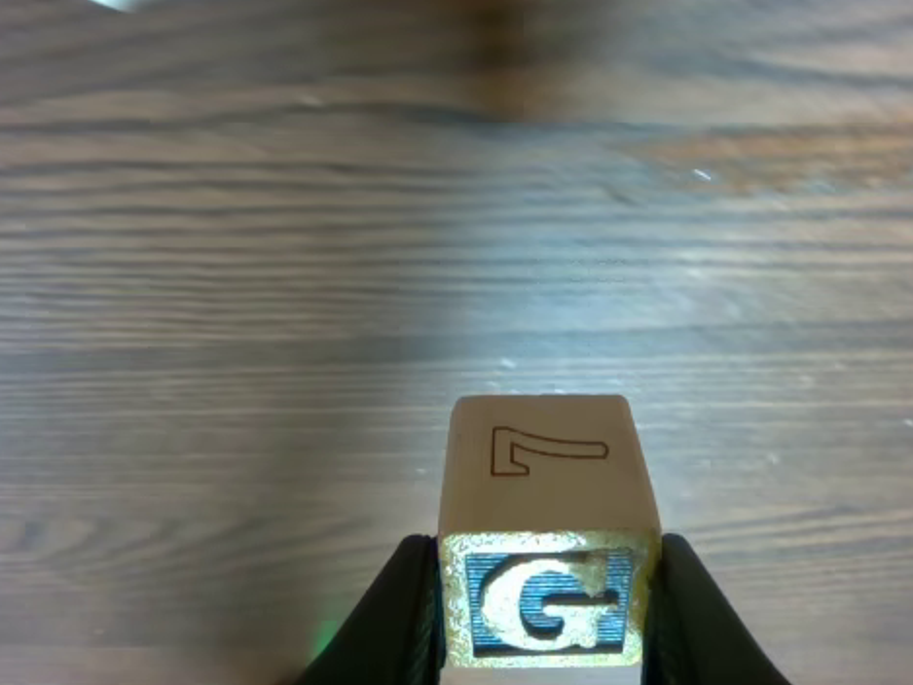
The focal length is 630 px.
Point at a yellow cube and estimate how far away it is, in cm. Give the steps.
Location: (547, 530)
Endpoints: (440, 531), (658, 531)
Size in the image = 658 - 440 = 218 px
Physical size ≈ 2.8 cm
Depth = focal length * physical size / size in the image = 630 * 2.8 / 218 = 8.1 cm
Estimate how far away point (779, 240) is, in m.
0.16
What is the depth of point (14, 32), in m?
0.13
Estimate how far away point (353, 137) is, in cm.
14.1
